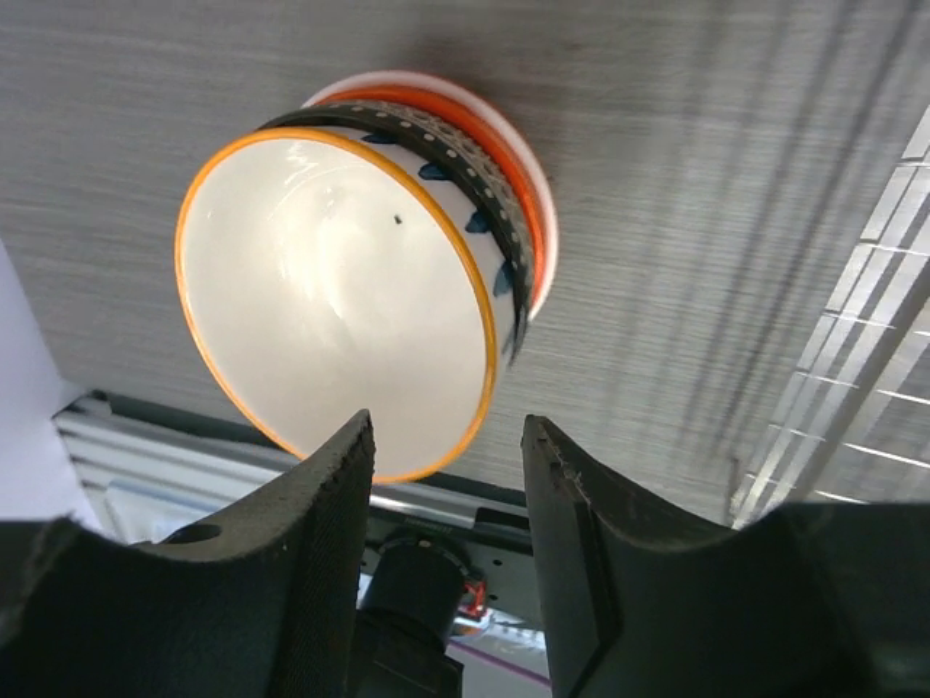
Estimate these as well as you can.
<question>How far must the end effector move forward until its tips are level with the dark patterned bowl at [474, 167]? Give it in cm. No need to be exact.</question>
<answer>6 cm</answer>
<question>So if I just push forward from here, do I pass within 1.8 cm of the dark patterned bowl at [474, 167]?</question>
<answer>nope</answer>
